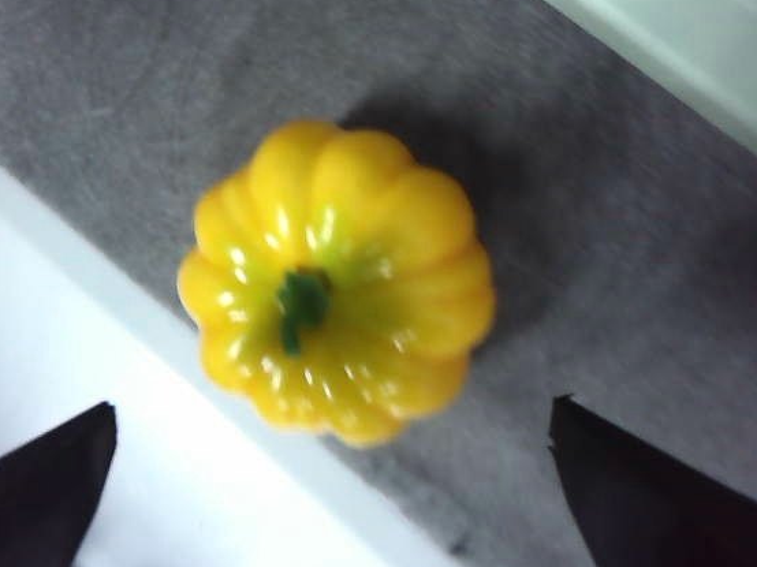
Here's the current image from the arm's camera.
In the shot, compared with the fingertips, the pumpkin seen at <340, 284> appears higher.
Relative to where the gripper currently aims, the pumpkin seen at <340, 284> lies 0.1 centimetres right and 1.9 centimetres up.
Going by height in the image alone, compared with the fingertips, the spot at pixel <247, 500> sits lower.
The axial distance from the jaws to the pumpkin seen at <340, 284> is 2.4 centimetres.
